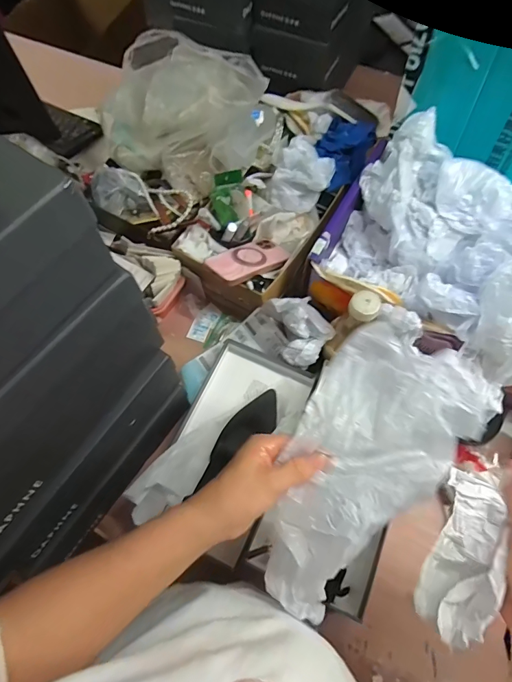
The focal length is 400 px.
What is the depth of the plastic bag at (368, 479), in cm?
37.5
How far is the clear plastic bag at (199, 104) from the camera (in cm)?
70.9
